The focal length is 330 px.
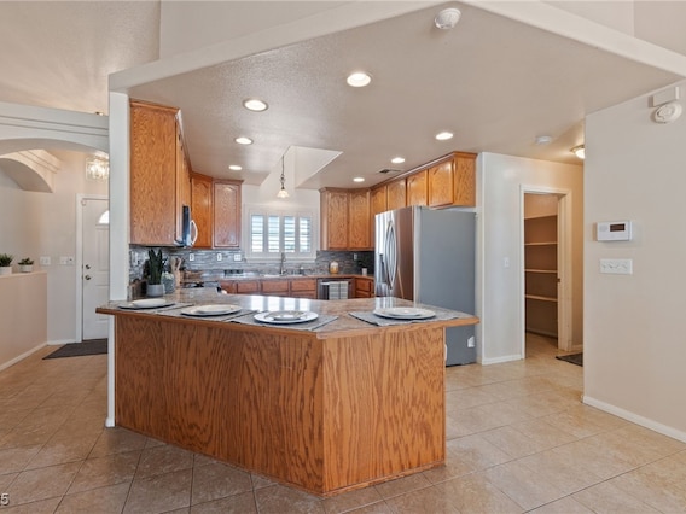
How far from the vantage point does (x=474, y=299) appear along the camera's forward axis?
12.5 feet

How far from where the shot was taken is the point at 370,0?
155cm

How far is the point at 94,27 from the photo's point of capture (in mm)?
2305

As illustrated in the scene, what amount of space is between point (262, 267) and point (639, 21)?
192 inches

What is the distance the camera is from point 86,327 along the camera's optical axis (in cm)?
439

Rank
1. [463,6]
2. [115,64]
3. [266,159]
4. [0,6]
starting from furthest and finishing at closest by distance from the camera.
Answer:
[266,159]
[115,64]
[0,6]
[463,6]

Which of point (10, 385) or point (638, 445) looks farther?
point (10, 385)

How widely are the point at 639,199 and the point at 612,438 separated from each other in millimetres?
1663

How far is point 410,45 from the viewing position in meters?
1.75

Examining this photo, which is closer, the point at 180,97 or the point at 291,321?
the point at 291,321

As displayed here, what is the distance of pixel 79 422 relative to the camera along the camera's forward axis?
7.38 ft

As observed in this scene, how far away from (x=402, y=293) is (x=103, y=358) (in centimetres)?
351

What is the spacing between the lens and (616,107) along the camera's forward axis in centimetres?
260

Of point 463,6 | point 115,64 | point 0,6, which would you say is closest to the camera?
point 463,6

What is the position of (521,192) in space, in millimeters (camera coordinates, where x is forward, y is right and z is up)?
(3864, 2017, 737)

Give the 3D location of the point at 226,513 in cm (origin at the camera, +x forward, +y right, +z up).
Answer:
(149, -54, -118)

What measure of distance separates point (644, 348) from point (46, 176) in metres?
6.22

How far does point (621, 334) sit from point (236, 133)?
3.53 metres

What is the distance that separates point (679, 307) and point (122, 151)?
390 cm

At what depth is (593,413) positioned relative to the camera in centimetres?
262

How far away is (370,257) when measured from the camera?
6.05m

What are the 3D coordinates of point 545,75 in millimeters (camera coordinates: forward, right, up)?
(2111, 1248, 1129)

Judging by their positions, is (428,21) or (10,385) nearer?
(428,21)
